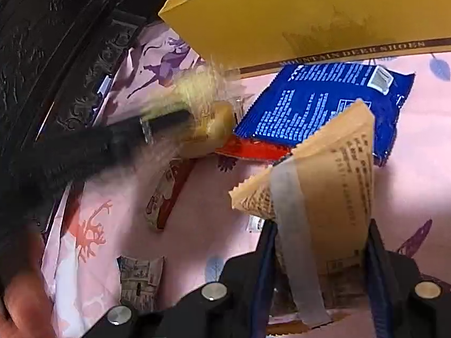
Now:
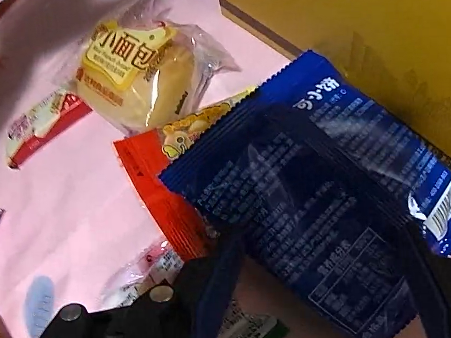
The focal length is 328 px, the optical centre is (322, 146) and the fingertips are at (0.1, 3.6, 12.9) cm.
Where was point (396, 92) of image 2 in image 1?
[316, 41]
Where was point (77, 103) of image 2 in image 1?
[182, 165]
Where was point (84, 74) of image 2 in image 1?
[180, 141]
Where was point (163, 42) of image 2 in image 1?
[211, 102]
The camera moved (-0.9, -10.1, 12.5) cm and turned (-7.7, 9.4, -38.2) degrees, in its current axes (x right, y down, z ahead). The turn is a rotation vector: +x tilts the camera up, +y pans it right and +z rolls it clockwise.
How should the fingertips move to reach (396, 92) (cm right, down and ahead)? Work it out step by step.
In image 1: (316, 41)
Lens distortion: small
With the camera's turn undone = (316, 41) rotated by (7.7, -9.4, 38.2) degrees = (349, -4)
Shift in y = -4 - 92 = -96 px
Pixels from centre = -4 - 146 = -150 px
Depth = (focal length · move down - pixels from centre · move ahead) / shift = (328 · (-10.1) - (-150) · 12.5) / (-96) = (-3312.8 - (-1875)) / (-96) = -1437.8 / (-96) = 15.0 cm
Right of the camera = (x - centre x) · depth / focal length = (396 - 322) · 15.0 / 328 = 3.4 cm
Down from the camera = (y - centre y) · depth / focal length = (92 - 146) · 15.0 / 328 = -2.5 cm
Offset = (right, down, depth) - fingertips = (3.4, -2.5, 15.0) - (0.1, 3.6, 12.9) = (3.3, -6.1, 2.1) cm
Would the fingertips close on that exact spot? no
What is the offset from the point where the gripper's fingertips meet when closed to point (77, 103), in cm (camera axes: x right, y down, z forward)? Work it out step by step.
In image 1: (182, 165)
Lens distortion: large, but it has little effect on this depth
With the camera's turn undone = (182, 165) rotated by (7.7, -9.4, 38.2) degrees = (149, 4)
Shift in y = 4 - 103 = -99 px
Pixels from centre = 4 - 146 = -142 px
Depth = (focal length · move down - pixels from centre · move ahead) / shift = (328 · (-10.1) - (-142) · 12.5) / (-99) = (-3312.8 - (-1775)) / (-99) = -1537.8 / (-99) = 15.5 cm
Right of the camera ≈ -14.7 cm
Down from the camera ≈ -2.6 cm
Offset = (right, down, depth) - fingertips = (-14.7, -2.6, 15.5) - (0.1, 3.6, 12.9) = (-14.8, -6.2, 2.6) cm
Would the fingertips close on that exact spot? no
